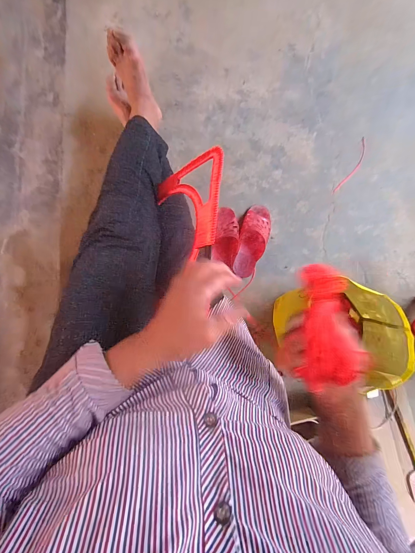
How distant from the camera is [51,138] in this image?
767 millimetres

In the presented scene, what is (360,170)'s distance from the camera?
815mm

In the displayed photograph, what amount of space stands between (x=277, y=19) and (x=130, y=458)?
1330mm

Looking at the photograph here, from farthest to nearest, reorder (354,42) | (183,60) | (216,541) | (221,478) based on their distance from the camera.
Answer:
(354,42), (183,60), (221,478), (216,541)

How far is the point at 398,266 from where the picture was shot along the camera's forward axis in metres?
0.805

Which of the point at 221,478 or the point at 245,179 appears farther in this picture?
the point at 245,179

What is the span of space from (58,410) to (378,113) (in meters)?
1.210

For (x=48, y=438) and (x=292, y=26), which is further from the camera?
(x=292, y=26)

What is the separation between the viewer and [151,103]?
637 mm

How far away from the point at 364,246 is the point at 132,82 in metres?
0.807

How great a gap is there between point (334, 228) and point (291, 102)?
1.518ft

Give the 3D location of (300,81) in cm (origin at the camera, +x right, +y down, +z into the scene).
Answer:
(32.2, -67.8, 86.3)

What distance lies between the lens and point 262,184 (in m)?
0.807

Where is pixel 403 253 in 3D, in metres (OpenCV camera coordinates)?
(0.645, -0.075, 0.816)

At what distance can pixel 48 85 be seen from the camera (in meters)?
0.796

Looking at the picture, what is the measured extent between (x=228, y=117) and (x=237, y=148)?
4.27 inches

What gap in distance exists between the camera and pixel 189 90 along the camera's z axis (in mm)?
824

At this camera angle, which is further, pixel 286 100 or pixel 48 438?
pixel 286 100

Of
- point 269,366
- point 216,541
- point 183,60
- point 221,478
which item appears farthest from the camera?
point 183,60

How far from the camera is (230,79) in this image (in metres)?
0.831

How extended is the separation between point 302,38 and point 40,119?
3.050ft

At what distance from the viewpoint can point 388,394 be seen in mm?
750

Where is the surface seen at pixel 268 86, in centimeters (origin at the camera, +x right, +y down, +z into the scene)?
(20.9, -65.0, 84.9)
